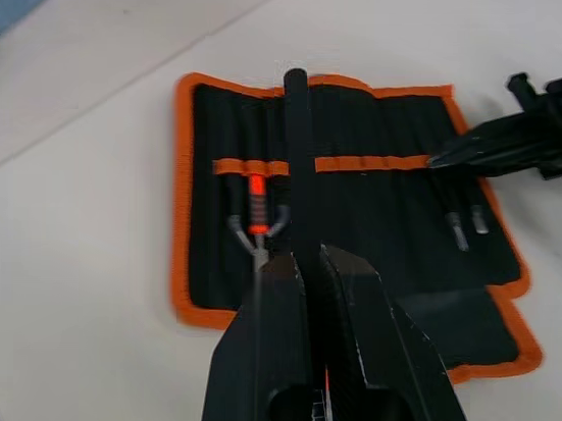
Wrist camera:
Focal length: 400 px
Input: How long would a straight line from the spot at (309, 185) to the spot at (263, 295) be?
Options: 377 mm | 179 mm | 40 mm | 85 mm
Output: 40 mm
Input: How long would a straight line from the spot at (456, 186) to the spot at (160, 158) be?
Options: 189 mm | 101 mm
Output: 189 mm
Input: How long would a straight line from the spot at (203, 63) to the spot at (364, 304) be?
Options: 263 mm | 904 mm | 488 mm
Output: 263 mm
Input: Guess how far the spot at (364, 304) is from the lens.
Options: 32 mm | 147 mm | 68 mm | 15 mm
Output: 68 mm
